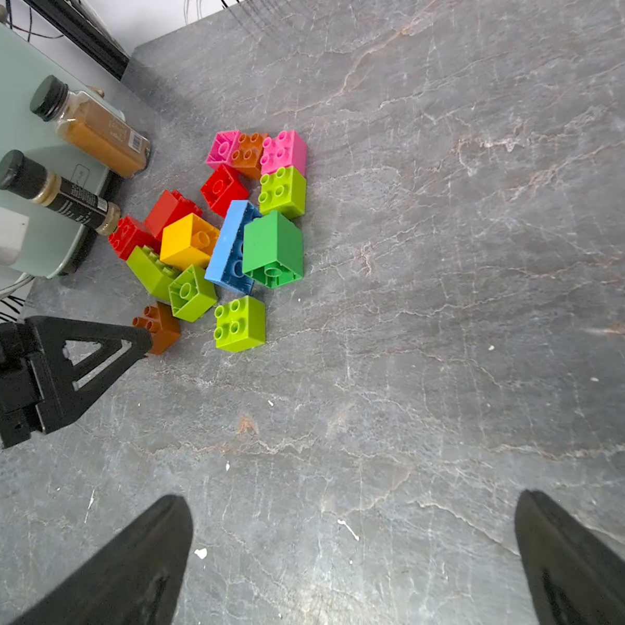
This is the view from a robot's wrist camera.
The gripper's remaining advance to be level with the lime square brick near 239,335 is 155 mm.
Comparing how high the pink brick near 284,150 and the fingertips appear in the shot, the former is higher.
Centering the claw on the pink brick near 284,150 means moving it 57 mm left and 70 mm up.
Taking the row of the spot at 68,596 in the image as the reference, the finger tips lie above it.
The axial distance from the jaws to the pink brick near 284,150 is 241 mm.
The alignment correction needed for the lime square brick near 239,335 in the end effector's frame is 83 mm left and 39 mm down.
